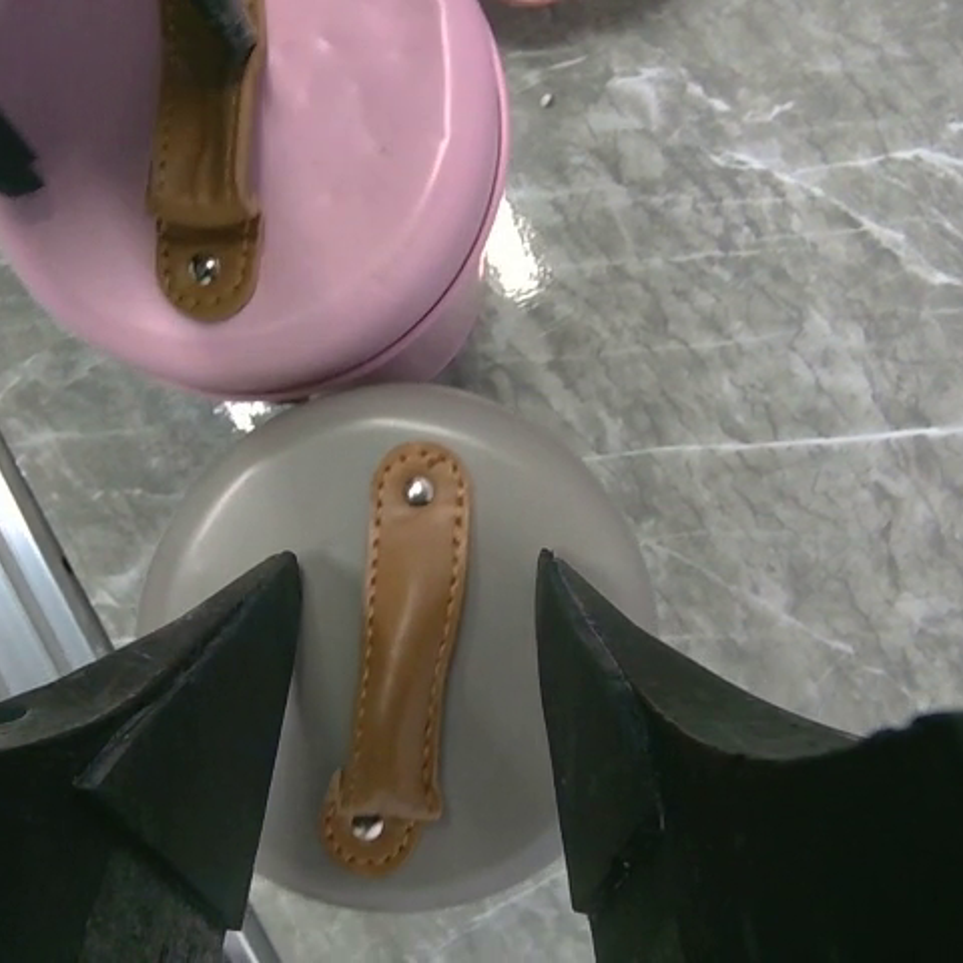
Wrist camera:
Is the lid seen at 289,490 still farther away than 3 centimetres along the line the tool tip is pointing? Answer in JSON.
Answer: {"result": false}
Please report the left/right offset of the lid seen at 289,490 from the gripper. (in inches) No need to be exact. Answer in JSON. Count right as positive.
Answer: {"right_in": -1}
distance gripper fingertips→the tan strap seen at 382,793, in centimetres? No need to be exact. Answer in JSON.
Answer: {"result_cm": 4}
